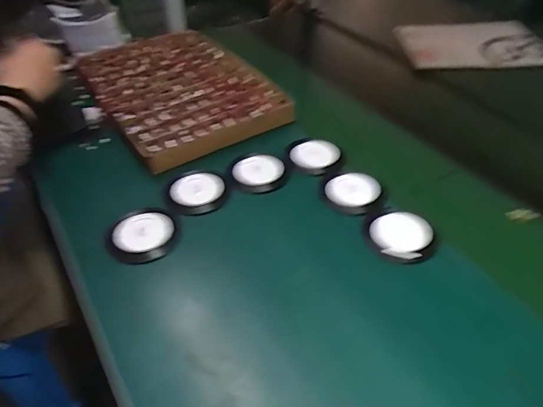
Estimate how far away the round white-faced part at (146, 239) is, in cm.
58.2
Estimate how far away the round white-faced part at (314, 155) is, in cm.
70.7
